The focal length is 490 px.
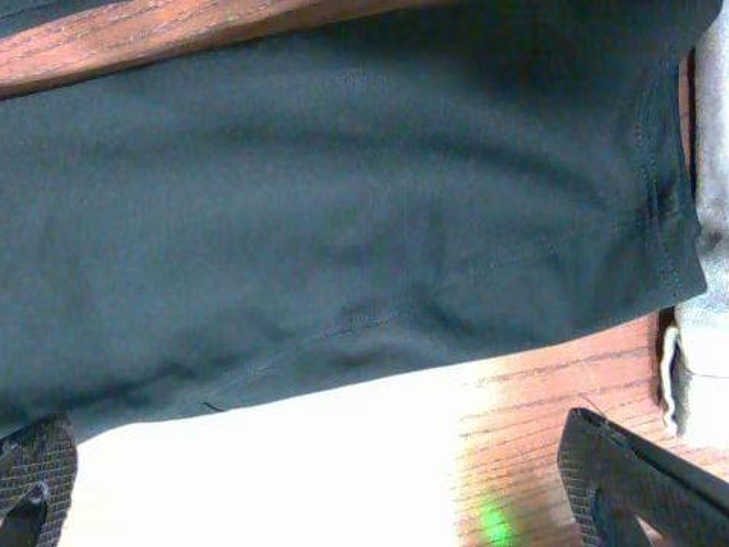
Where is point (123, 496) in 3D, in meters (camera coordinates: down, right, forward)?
(0.106, -0.114, 0.223)

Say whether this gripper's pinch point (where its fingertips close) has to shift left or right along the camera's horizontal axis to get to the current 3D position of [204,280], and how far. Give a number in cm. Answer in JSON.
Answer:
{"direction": "left", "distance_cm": 5.2}

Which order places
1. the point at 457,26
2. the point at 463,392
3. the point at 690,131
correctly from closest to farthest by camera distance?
the point at 457,26 → the point at 690,131 → the point at 463,392

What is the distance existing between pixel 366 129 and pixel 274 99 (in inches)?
1.31

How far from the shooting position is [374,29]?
15.9cm

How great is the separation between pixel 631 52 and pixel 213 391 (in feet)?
0.65

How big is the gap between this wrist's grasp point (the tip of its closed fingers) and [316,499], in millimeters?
156

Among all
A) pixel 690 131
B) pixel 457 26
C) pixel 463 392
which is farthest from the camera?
pixel 463 392

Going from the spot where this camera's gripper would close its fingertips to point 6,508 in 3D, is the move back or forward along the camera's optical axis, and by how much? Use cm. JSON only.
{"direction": "back", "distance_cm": 2.5}

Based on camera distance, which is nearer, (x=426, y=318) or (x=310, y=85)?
(x=310, y=85)

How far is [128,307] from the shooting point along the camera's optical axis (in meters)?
0.19

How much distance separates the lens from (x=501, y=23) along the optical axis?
0.16m

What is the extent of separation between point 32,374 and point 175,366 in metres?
0.06

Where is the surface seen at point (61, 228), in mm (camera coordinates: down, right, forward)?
(-17, -113, 173)

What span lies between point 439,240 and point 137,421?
0.491 feet

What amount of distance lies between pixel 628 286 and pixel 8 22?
0.24 metres

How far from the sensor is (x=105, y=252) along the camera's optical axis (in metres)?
0.18

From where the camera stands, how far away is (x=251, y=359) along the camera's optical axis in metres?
0.20

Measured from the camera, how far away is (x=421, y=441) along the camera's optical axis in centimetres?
22.4

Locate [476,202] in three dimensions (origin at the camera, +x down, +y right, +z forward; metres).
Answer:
(-0.026, 0.040, 0.184)

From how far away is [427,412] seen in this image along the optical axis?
219mm

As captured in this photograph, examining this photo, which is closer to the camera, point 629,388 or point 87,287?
point 87,287

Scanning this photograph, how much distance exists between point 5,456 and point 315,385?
5.63 inches

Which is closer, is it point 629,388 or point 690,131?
point 690,131

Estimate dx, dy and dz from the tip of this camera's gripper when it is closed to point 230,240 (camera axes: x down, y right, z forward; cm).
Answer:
(-4.7, -4.0, 8.6)

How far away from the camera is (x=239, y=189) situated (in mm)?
174

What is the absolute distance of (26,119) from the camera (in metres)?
0.16
